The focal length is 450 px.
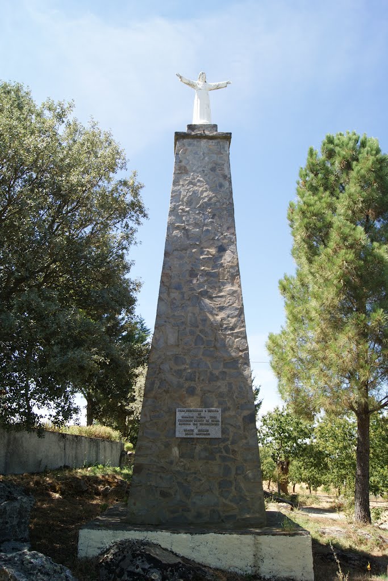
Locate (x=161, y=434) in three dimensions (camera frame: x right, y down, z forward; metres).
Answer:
(-0.53, 2.35, 7.28)

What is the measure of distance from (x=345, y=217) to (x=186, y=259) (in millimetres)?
7168

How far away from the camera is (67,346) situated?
8789 mm

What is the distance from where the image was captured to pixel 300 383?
12930 mm

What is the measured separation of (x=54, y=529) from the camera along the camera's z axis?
7695mm

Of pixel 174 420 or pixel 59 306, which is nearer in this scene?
pixel 174 420

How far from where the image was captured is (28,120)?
10.7m

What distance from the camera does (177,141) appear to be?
9062 millimetres

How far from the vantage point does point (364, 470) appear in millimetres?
12148

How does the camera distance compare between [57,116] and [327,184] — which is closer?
[57,116]

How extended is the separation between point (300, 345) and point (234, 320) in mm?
5871

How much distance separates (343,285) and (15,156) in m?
8.89

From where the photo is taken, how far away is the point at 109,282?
10.6m

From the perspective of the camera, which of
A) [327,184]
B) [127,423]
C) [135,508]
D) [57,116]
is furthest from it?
[127,423]

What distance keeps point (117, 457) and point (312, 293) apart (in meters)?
10.8

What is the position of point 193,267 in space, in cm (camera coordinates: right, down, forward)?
(-1, -42, 825)

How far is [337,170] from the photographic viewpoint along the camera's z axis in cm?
1430

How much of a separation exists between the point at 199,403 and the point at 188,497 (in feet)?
4.73

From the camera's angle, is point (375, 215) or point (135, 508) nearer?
point (135, 508)

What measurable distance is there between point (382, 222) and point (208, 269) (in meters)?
7.81

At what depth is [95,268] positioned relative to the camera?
10289mm

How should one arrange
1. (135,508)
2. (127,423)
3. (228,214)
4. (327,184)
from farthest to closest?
(127,423), (327,184), (228,214), (135,508)

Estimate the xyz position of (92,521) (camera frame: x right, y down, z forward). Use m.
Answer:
(-1.52, 3.45, 6.68)
